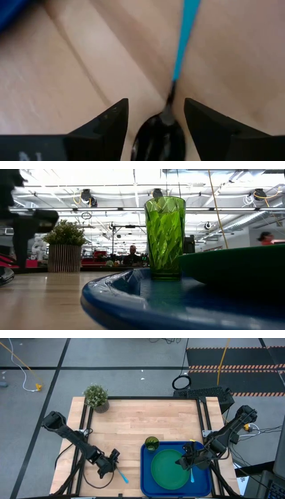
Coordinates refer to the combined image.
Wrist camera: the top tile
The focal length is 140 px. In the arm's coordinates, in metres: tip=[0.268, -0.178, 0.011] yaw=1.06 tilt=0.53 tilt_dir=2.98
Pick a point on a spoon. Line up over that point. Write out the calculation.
Spoon: at (171, 103)
Going straight down, the gripper lands at: (158, 106)
Error right in the image ≈ 0.011 m
Error up in the image ≈ 0.003 m
Image right, in the arm's axes = (cos(yaw), sin(yaw)) = (cos(1.06), sin(1.06)) = (0.489, 0.872)
Image up, in the arm's axes = (-sin(yaw), cos(yaw)) = (-0.872, 0.489)
Move = error right · image right + error up · image up = 0.011 · (0.489, 0.872) + 0.003 · (-0.872, 0.489) = (0.003, 0.011) m
Target = tip + move = (0.268, -0.178) + (0.003, 0.011) = (0.271, -0.167) m
Distance to move = √(0.003² + 0.011²) = 0.011 m
Already lined up (within 0.02 m)? 0.011 < 0.02, so yes
